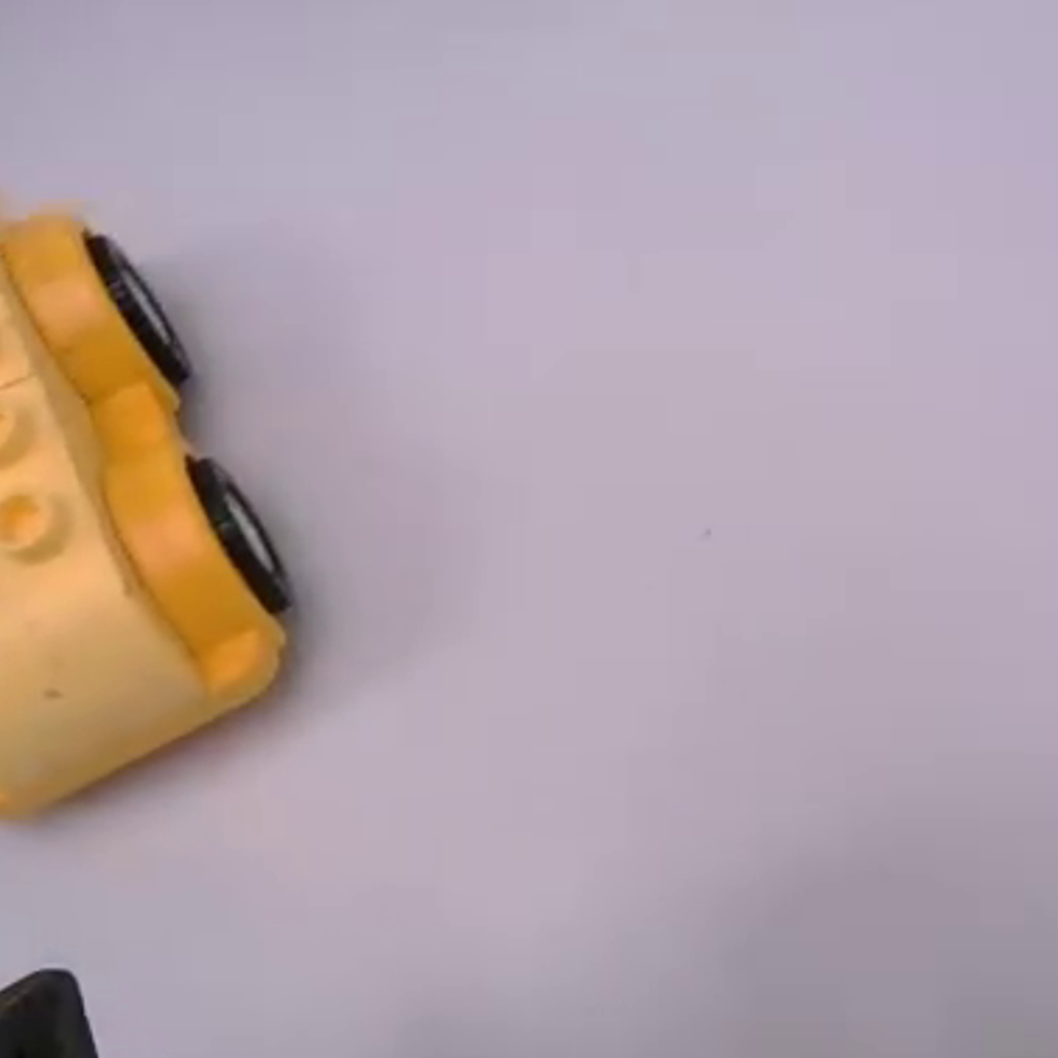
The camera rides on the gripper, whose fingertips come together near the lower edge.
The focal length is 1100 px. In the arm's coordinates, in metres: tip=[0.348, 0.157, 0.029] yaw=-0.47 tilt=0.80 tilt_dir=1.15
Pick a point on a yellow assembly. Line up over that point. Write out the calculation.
Yellow assembly: at (71, 600)
Going straight down, the gripper lands at: (657, 1026)
Gap right in the image ≈ -0.075 m
Gap up in the image ≈ 0.052 m
Image right, in the arm's axes = (cos(yaw), sin(yaw)) = (cos(-0.47), sin(-0.47)) = (0.892, -0.453)
Image up, in the arm's axes = (-sin(yaw), cos(yaw)) = (0.453, 0.892)
Move = gap right · image right + gap up · image up = -0.075 · (0.892, -0.453) + 0.052 · (0.453, 0.892) = (-0.043, 0.080) m
Goal = tip + move = (0.348, 0.157) + (-0.043, 0.080) = (0.305, 0.237) m
Distance to move = √((-0.043)² + 0.080²) = 0.091 m
Lined up to begin with (within 0.02 m)? 0.091 ≥ 0.02, so no
